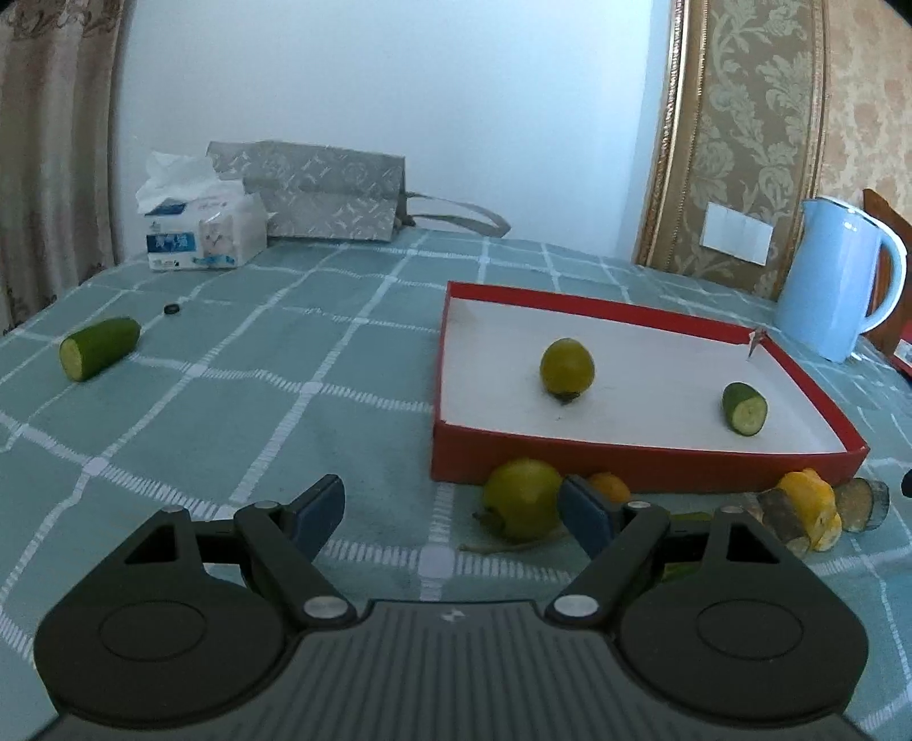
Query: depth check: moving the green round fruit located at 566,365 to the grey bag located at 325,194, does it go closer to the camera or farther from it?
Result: Farther.
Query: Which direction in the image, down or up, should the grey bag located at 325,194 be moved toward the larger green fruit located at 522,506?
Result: Down.
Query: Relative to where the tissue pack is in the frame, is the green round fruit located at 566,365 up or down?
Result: Down.
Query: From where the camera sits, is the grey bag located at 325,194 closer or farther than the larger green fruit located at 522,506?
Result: Farther.
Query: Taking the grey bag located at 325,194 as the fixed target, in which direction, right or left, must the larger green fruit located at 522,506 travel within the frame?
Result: Left.
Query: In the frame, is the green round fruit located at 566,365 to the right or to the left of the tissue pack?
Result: Right.
